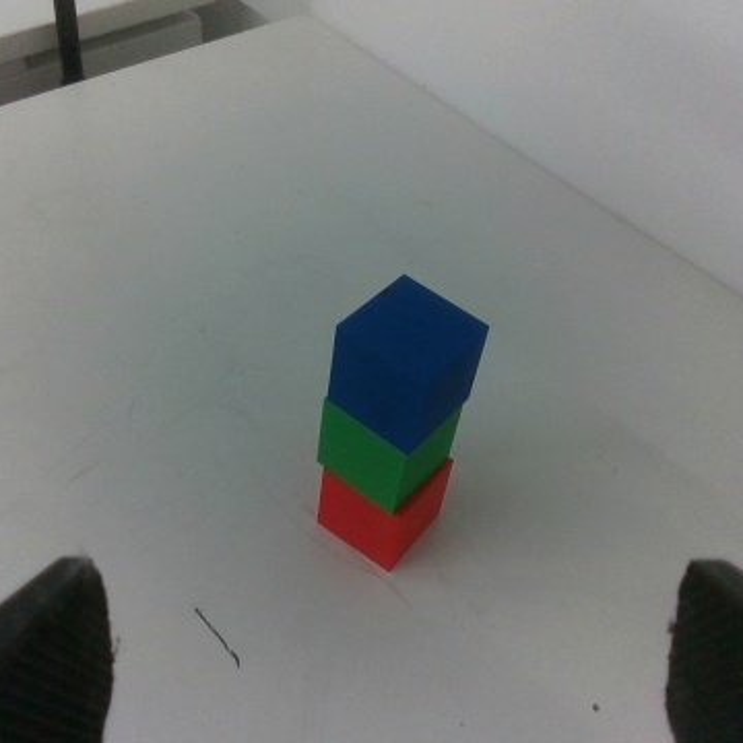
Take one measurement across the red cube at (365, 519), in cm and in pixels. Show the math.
Physical size ≈ 6.4 cm
Edge pixels: (321, 523), (438, 513)
Size in the image = √((438 - 321)² + (523 - 513)²) = 117 px
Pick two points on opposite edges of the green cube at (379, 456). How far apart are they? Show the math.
Physical size ≈ 6.3 cm
Edge pixels: (318, 453), (442, 461)
Size in the image = √((442 - 318)² + (461 - 453)²) = 124 px
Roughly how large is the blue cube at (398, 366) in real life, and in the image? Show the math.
Physical size ≈ 6.8 cm
Edge pixels: (362, 421), (443, 300)
Size in the image = √((443 - 362)² + (421 - 300)²) = 146 px
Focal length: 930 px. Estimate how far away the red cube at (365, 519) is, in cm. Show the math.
Distance from the camera = focal length × physical size / size in the image = 930 × 6.4 / 117 = 50.9 cm
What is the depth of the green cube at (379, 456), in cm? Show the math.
Distance from the camera = focal length × physical size / size in the image = 930 × 6.3 / 124 = 47.2 cm
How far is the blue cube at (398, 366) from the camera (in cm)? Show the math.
Distance from the camera = focal length × physical size / size in the image = 930 × 6.8 / 146 = 43.3 cm
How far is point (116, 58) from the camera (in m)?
0.955
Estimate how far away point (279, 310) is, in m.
0.626
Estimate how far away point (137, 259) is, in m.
0.644
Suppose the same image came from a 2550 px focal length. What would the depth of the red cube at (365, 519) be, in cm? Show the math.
Distance from the camera = focal length × physical size / size in the image = 2550 × 6.4 / 117 = 139.5 cm
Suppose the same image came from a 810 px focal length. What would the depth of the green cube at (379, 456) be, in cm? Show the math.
Distance from the camera = focal length × physical size / size in the image = 810 × 6.3 / 124 = 41.2 cm
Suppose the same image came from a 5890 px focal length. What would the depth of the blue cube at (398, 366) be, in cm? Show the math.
Distance from the camera = focal length × physical size / size in the image = 5890 × 6.8 / 146 = 274.3 cm
